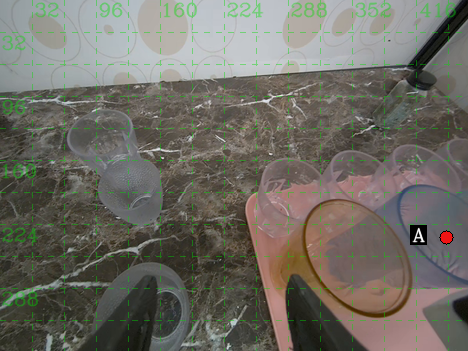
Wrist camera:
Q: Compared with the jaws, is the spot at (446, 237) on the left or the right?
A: right
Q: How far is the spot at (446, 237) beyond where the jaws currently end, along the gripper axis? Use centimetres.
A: 8.6 centimeters
